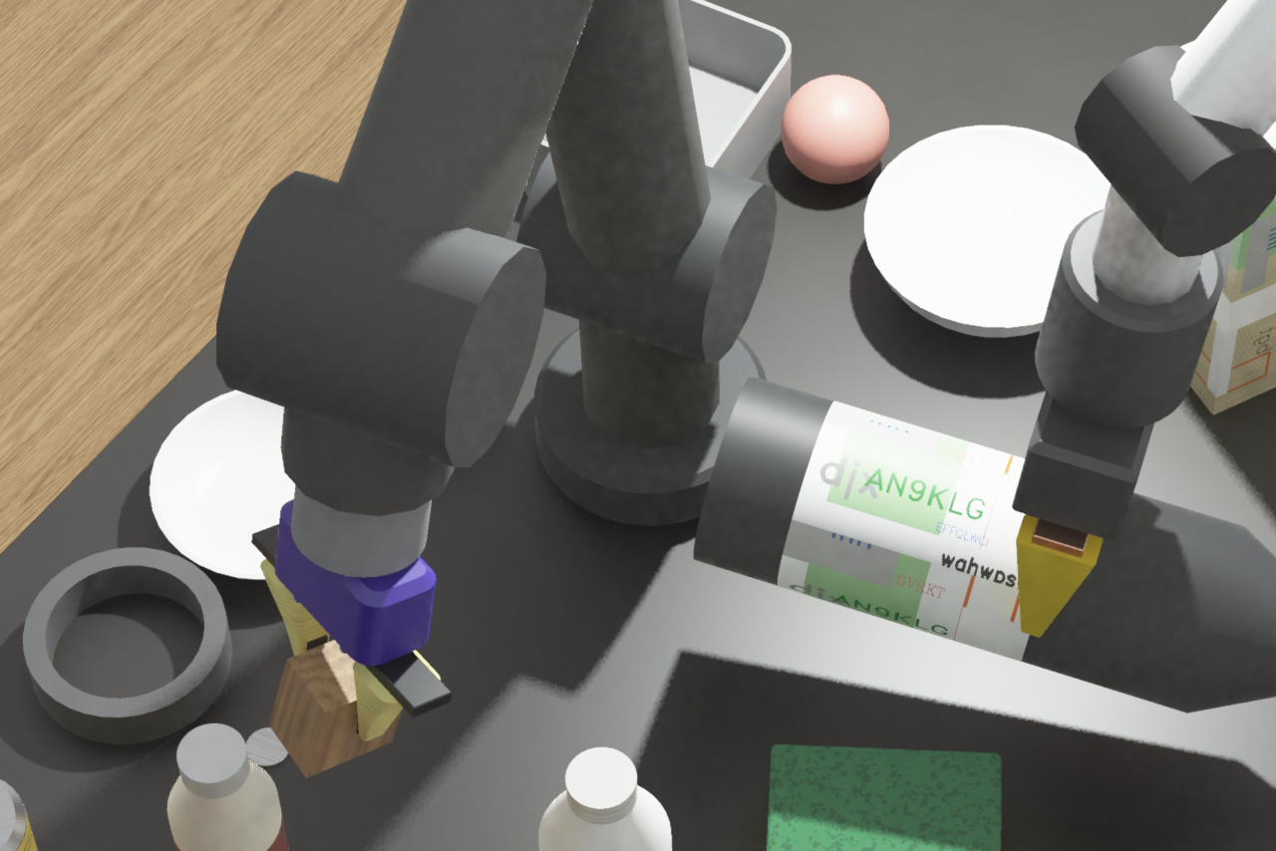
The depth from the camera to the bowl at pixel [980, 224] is 195 cm.
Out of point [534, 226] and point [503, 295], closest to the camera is point [503, 295].
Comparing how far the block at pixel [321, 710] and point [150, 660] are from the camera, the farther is point [150, 660].
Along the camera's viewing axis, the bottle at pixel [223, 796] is 161 cm out.
